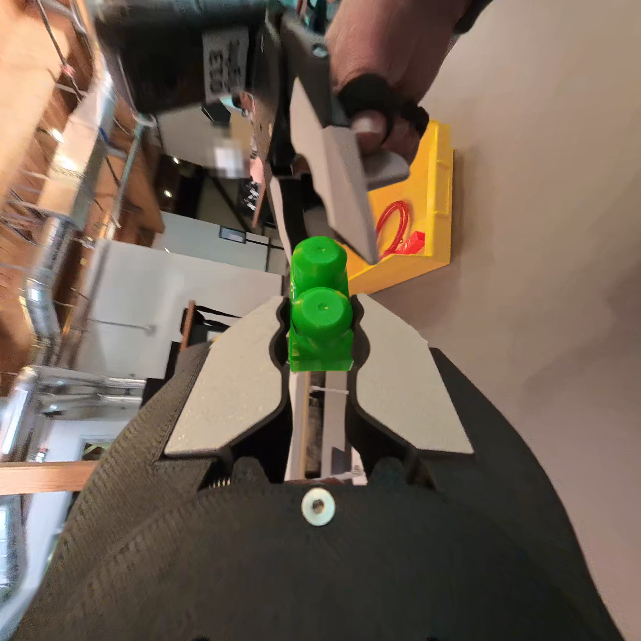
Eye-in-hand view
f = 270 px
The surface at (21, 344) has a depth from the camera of 3.2 m.
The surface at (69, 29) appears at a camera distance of 3.0 m.
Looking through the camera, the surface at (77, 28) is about 3.1 m away.
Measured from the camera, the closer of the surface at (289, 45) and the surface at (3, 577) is the surface at (289, 45).
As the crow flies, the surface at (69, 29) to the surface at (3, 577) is 5.6 m.
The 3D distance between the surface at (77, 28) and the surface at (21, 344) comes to 3.8 m.
